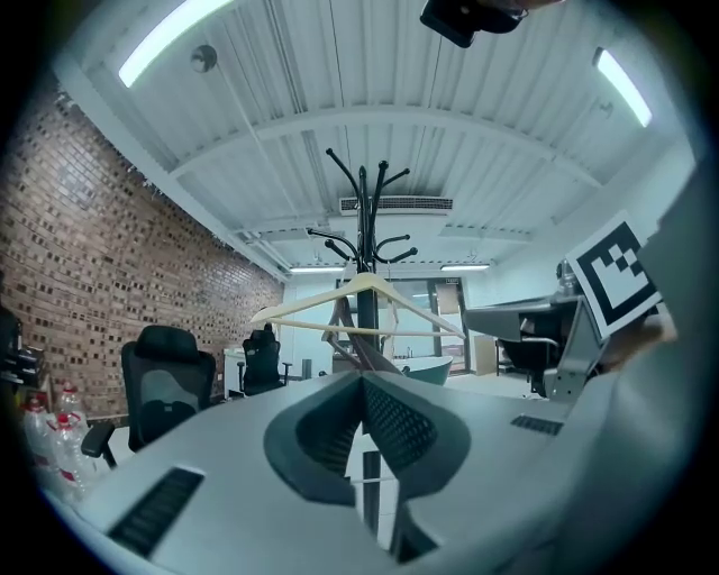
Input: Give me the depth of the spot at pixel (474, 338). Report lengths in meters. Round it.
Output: around 5.96 meters
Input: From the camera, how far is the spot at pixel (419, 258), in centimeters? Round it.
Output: around 641 centimeters
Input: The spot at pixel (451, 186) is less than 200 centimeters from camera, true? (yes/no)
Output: no
